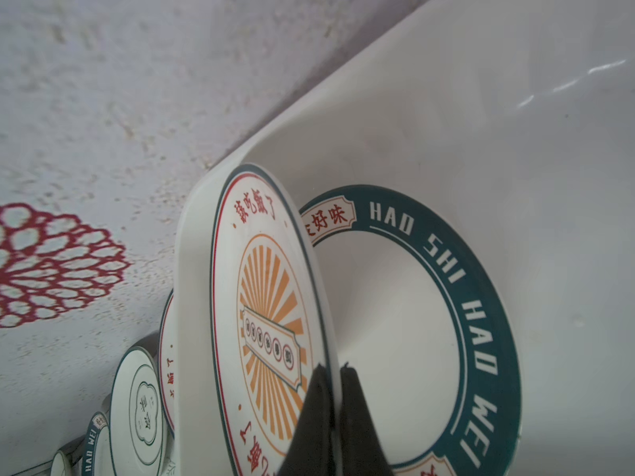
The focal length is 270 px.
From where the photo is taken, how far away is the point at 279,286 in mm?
145

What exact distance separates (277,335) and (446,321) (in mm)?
89

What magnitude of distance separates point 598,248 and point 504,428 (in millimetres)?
85

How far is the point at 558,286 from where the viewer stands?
118 mm

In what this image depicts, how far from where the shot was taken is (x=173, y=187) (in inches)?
9.05

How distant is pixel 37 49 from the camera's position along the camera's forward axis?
135mm

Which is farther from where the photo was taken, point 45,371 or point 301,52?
point 45,371

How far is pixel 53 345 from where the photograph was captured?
336 mm

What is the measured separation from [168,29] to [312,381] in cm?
17.9

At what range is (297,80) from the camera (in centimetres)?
19.7

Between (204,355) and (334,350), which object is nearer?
(334,350)

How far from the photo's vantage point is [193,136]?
20.1cm

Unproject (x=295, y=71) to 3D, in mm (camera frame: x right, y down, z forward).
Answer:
(-15, -113, 191)

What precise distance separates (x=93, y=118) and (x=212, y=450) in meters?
0.222

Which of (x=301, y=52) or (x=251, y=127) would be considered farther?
(x=251, y=127)

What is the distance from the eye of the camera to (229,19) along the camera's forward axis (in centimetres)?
15.3

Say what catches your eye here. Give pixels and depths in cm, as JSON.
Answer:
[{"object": "plastic bin", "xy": [535, 144], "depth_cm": 12.6}, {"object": "green-rimmed plate", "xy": [390, 329], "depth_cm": 15.4}, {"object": "sunburst plate", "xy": [266, 288], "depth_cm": 15.9}]

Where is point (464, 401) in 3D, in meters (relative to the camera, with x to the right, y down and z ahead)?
(0.069, 0.072, 0.122)
